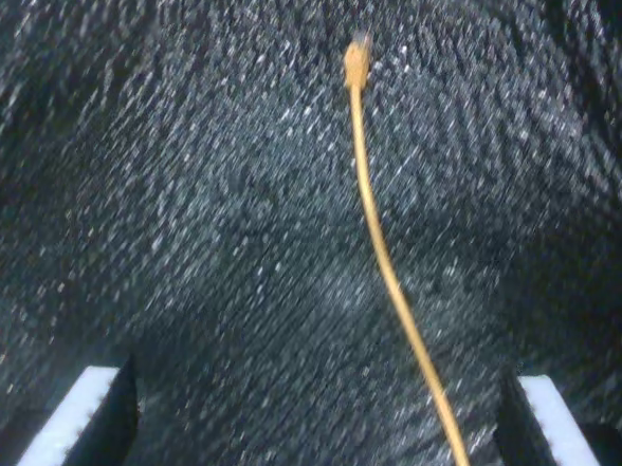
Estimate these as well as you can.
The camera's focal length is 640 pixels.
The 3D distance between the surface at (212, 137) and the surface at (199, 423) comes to 17.7 centimetres.
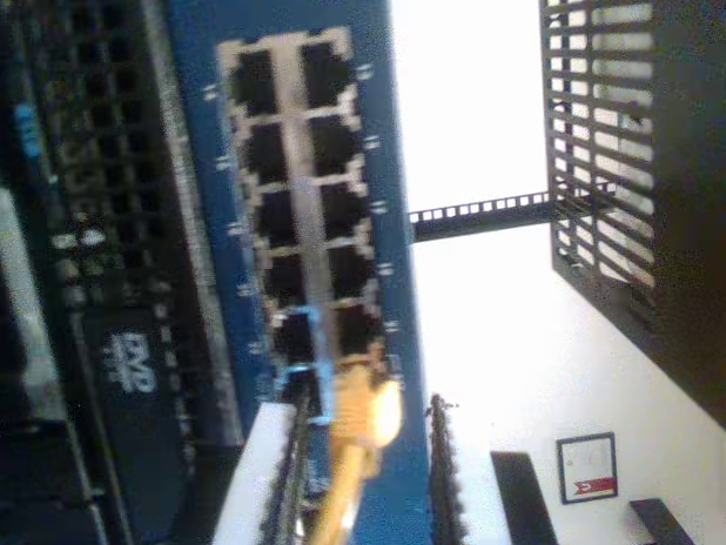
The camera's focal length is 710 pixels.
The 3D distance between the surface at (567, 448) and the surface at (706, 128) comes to 278.7 centimetres.
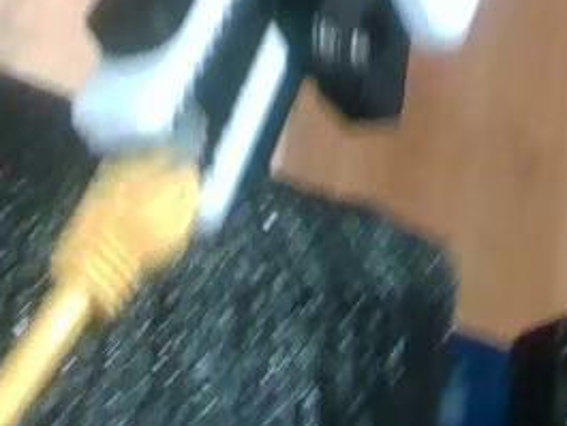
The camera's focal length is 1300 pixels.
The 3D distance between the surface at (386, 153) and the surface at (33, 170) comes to 137.0 centimetres.
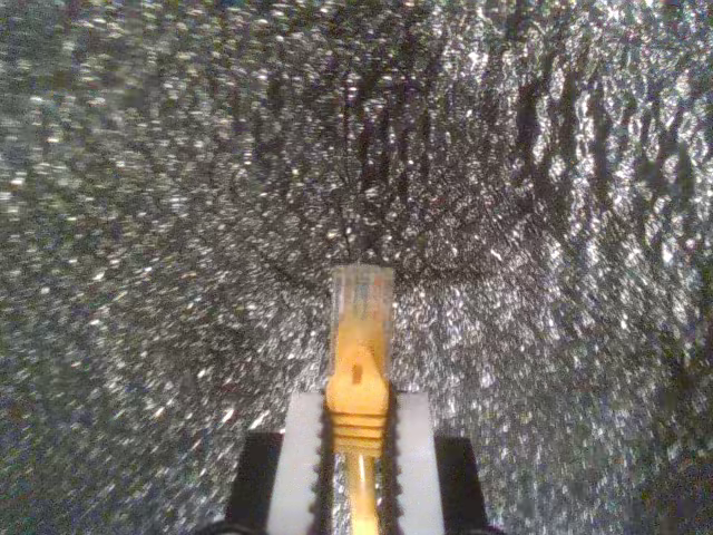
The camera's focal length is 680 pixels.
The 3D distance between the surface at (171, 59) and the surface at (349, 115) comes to 5.3 centimetres.
